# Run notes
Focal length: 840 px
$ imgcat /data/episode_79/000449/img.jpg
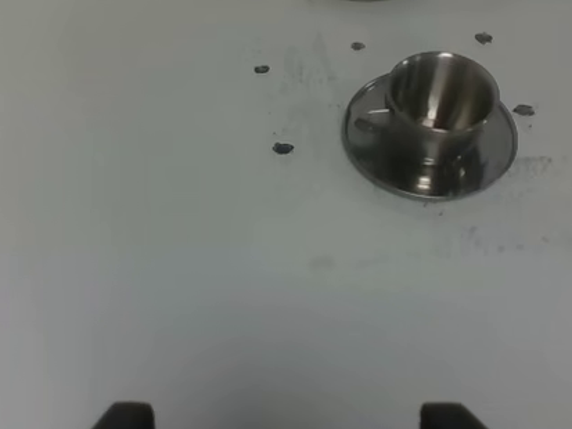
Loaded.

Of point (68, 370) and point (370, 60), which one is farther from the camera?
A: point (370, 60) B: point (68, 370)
A
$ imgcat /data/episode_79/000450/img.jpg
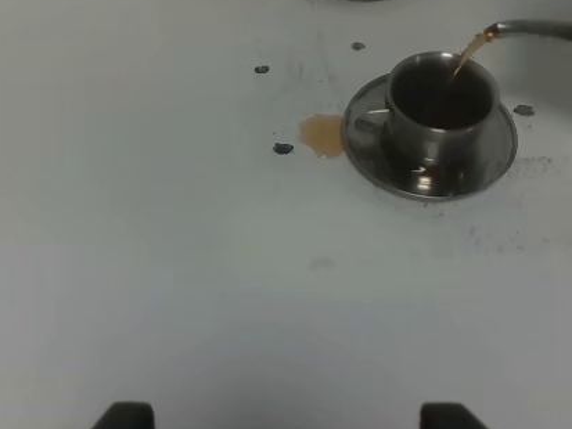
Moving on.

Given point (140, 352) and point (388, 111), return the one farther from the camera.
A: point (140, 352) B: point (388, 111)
B
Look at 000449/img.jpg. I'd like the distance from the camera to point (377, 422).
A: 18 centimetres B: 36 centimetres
B
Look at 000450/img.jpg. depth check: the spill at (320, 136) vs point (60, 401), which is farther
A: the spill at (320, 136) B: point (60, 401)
A
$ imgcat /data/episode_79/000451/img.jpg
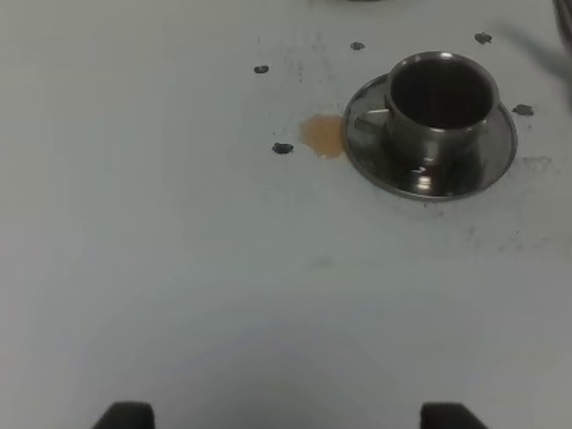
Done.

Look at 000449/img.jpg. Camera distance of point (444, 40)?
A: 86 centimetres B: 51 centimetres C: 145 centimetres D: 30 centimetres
B
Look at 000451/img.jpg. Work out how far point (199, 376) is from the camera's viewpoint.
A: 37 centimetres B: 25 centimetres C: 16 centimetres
A
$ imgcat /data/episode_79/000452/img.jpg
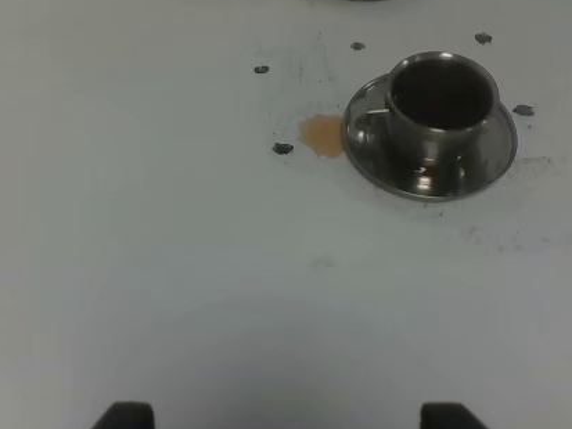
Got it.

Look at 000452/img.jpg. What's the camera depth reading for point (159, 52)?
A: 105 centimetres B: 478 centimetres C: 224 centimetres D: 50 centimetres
D
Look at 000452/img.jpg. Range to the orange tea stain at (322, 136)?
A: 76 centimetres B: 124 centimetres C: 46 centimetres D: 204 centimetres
C
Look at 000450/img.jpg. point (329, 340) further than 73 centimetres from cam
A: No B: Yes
A
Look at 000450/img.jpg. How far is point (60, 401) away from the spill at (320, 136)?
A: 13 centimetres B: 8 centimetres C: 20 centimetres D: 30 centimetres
C
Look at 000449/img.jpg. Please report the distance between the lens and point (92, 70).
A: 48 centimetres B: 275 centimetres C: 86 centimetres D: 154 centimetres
A
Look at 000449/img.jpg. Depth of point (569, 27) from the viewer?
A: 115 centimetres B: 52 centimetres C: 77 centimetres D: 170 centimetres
B
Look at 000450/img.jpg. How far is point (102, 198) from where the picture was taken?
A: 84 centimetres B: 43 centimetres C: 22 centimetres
B
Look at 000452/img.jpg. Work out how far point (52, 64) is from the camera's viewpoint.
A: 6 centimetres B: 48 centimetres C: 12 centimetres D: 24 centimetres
B
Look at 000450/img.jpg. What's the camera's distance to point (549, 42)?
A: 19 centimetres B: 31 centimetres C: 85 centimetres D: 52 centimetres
D
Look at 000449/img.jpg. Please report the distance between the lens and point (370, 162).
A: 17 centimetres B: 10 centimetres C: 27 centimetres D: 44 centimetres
D
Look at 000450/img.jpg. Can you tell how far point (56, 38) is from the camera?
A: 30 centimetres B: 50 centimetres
B
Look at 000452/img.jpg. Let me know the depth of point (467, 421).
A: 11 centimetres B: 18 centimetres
A
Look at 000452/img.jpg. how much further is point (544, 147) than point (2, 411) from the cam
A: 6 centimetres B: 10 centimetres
B
